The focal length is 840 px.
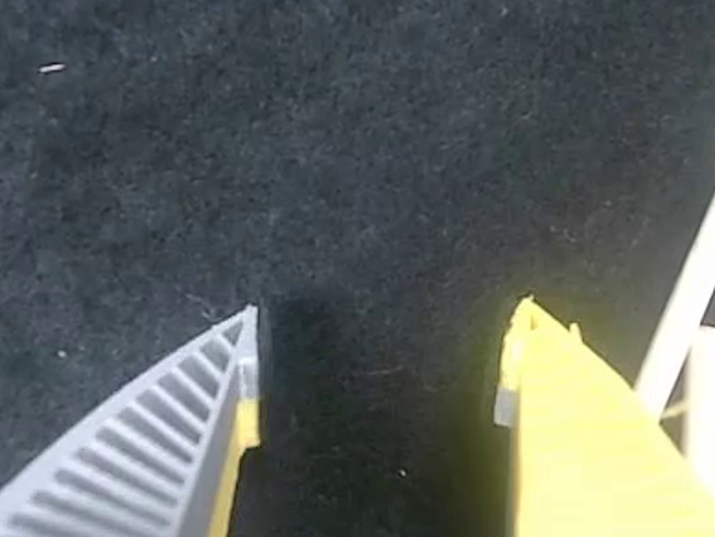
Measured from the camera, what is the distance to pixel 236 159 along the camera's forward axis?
0.428ft

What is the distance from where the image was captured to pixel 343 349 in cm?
13.6

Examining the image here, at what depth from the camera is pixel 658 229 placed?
0.14 m

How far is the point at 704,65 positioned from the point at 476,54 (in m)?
0.04

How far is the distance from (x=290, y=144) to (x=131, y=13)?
3.1 centimetres

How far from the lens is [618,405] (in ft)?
0.35

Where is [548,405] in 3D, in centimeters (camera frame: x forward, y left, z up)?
(10.5, -2.4, -1.7)

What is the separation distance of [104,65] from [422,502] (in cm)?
8.6

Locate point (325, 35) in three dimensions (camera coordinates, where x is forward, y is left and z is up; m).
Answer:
(0.130, 0.005, 0.036)

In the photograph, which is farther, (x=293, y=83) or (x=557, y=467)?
(x=293, y=83)

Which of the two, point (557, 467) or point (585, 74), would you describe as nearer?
point (557, 467)

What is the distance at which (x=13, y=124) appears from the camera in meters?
0.13

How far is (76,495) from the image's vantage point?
8.7 centimetres

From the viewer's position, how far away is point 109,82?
0.13m

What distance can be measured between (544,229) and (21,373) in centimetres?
8.6

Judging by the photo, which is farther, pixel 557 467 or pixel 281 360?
pixel 281 360

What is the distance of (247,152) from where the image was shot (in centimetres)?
13.0

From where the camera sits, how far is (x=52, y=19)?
125 millimetres

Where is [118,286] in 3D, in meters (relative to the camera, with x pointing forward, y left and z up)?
(0.131, 0.037, -0.003)

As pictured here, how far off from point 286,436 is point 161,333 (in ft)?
0.09

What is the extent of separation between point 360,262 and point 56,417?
2.09 inches
